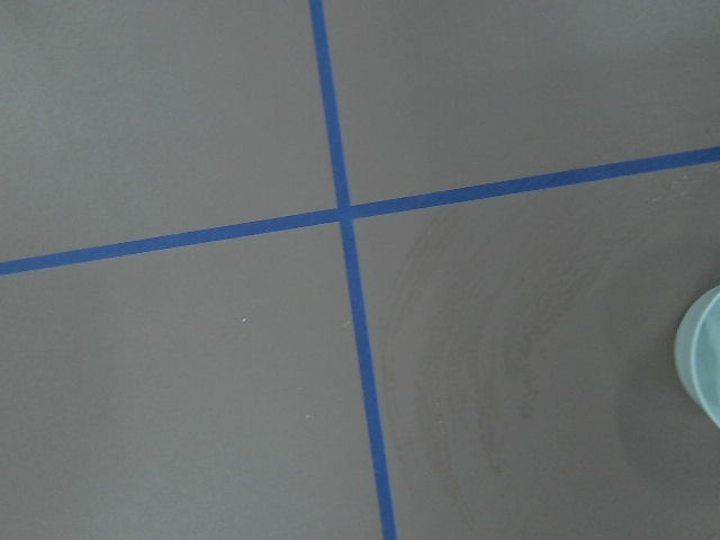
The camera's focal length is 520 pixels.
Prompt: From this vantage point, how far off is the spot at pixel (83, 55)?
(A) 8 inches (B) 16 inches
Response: (B)

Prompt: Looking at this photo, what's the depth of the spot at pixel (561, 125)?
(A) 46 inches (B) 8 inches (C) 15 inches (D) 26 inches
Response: (C)

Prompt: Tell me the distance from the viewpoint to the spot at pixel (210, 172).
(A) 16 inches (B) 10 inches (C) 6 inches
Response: (A)

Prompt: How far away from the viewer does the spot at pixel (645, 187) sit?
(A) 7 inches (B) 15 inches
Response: (B)

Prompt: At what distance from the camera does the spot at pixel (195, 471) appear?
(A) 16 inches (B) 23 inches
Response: (A)

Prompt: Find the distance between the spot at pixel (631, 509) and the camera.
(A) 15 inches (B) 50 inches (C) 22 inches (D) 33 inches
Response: (A)

